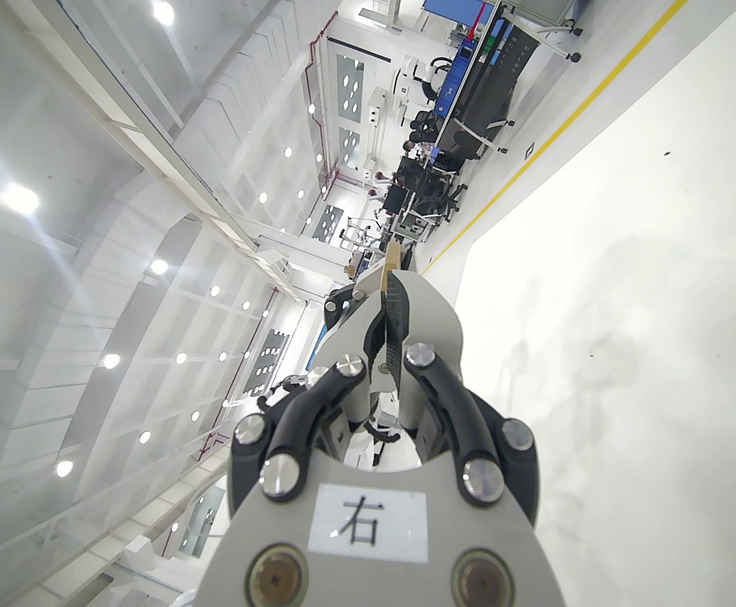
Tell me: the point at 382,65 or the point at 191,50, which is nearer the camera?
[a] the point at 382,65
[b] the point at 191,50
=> b
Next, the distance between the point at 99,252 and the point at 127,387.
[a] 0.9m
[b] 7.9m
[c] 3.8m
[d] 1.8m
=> d
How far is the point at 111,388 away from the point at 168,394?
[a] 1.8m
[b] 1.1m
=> b
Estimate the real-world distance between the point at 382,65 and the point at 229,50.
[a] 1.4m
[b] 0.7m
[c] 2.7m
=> c
